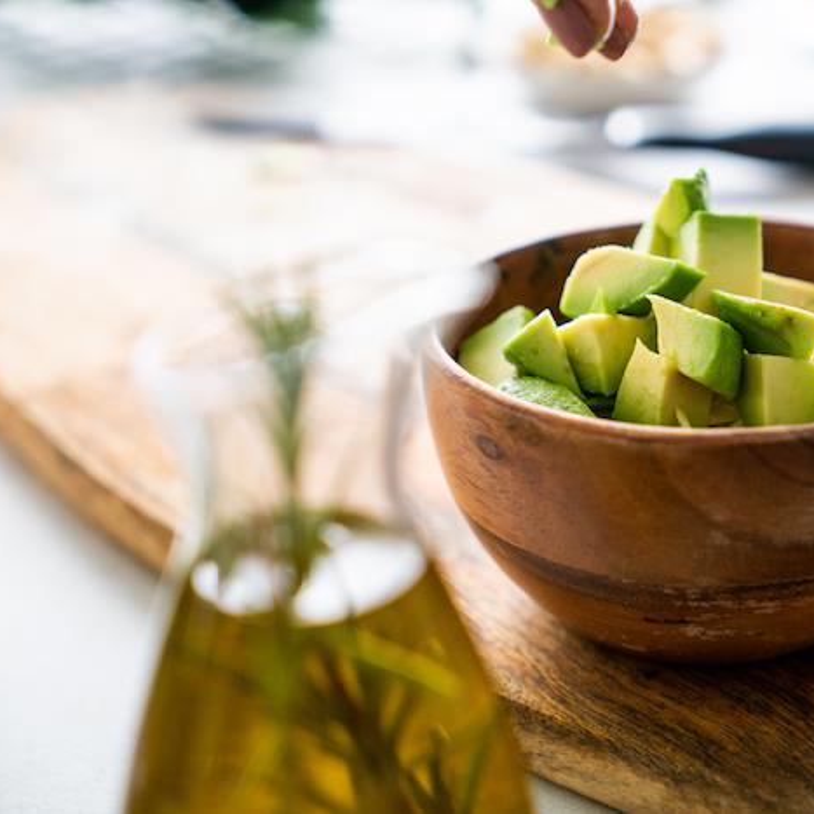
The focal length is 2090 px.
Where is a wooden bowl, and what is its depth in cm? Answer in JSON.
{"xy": [724, 490], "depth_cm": 44.2}
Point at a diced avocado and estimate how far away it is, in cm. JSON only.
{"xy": [623, 281], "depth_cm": 49.6}
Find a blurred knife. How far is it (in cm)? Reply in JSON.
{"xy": [661, 133], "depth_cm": 91.9}
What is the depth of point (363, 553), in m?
0.399
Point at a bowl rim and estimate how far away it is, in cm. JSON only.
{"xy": [745, 433], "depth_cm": 44.0}
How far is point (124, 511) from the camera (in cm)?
58.9
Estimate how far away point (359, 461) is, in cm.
39.6
